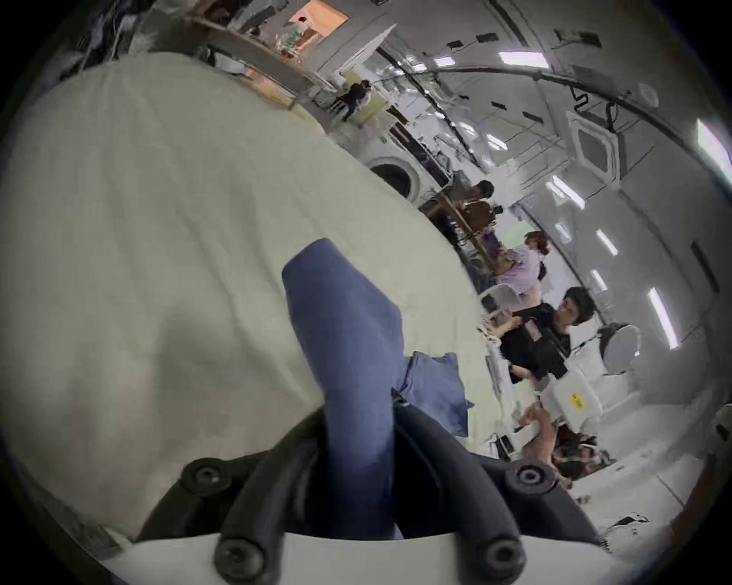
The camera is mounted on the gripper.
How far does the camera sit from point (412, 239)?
About 75.2 centimeters
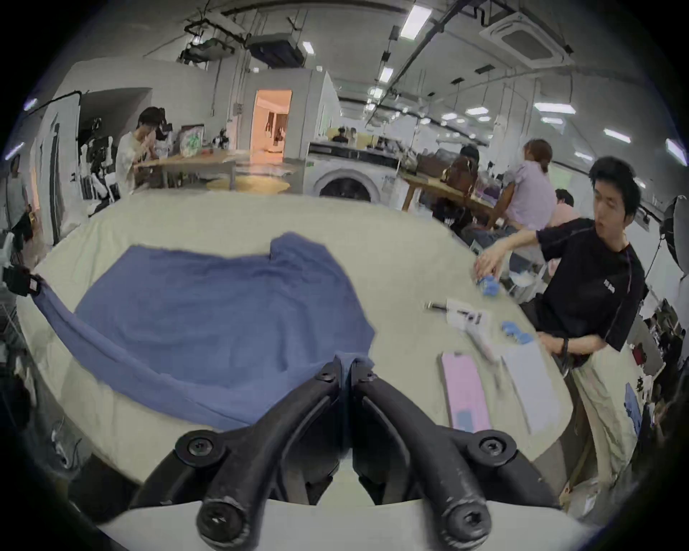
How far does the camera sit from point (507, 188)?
About 87.6 centimeters
